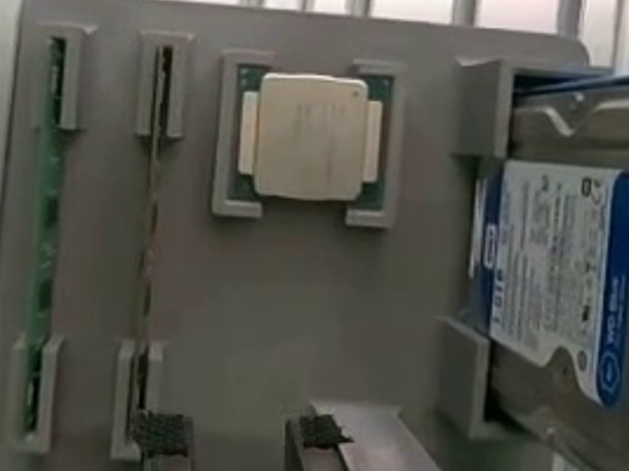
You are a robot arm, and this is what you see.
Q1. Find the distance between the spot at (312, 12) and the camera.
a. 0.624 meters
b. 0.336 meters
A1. b.

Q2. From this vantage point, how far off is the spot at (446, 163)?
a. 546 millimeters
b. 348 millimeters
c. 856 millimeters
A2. b.

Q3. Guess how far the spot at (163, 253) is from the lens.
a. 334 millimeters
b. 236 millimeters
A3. a.

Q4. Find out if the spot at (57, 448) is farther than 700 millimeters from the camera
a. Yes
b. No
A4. b.

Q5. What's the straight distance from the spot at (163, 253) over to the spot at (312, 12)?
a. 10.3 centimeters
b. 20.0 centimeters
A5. a.

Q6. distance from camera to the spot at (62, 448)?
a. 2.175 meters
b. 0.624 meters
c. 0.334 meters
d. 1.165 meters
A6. c.

